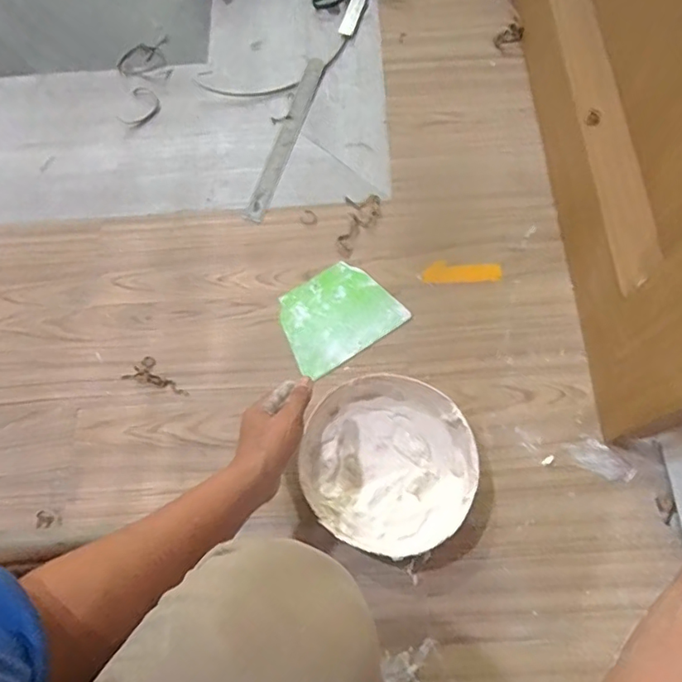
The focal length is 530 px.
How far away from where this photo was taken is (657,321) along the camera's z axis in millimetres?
542

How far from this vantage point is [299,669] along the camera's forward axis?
27.7cm

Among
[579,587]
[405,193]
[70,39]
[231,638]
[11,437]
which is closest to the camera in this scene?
[231,638]

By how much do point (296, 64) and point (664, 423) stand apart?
769 millimetres

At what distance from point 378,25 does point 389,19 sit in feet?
0.072

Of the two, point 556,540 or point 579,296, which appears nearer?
point 556,540

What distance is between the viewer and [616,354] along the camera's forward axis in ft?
2.055

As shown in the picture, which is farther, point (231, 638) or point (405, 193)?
point (405, 193)

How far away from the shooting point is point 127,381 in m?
0.731

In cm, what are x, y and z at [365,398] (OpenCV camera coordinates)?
(3.2, 7.6, 70.5)

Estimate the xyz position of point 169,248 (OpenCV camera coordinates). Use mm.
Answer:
(-255, -137, 792)

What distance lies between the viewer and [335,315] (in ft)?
2.459

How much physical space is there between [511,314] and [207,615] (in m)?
0.572

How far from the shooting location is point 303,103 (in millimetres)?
874

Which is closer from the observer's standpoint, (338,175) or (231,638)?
(231,638)

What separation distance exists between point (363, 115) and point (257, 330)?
0.401m

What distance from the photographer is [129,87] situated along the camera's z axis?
0.886 metres

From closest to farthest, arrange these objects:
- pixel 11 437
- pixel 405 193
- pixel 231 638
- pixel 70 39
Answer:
pixel 231 638, pixel 11 437, pixel 405 193, pixel 70 39

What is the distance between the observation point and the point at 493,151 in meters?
0.837

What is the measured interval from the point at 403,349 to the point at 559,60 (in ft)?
1.506

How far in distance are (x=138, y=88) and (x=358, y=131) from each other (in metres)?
0.375

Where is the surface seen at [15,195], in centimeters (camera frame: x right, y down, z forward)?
(-53.7, -23.9, 88.1)

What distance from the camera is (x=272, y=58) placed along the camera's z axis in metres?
0.914
